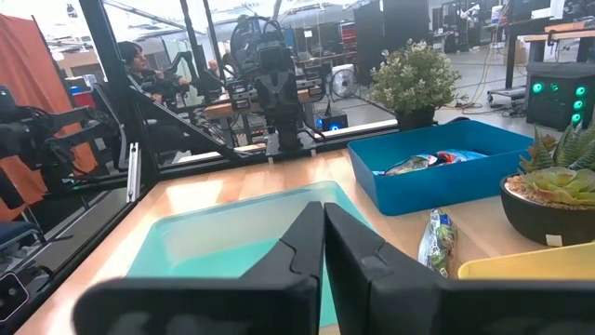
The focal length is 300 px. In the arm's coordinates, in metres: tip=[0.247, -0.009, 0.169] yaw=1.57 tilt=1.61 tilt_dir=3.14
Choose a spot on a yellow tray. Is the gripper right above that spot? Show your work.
Yellow tray: at (561, 263)
Going straight down, the gripper lands: below the picture
Offset right in the picture: about 0.180 m
Offset up in the picture: about 0.105 m
Picture right, in the arm's axes = (cos(yaw), sin(yaw)) = (cos(1.57), sin(1.57)) = (0.001, 1.000)
Picture up, in the arm's axes = (-sin(yaw), cos(yaw)) = (-1.000, 0.001)
Move = offset right * picture right + offset up * picture up = 0.180 * (0.001, 1.000) + 0.105 * (-1.000, 0.001) = (-0.105, 0.180) m
New position = tip + move = (0.247, -0.009) + (-0.105, 0.180) = (0.142, 0.171) m
Length of the move = sqrt((-0.105)^2 + 0.180^2) = 0.208 m
Lined up (within 0.02 m)? 0.208 >= 0.02, so no
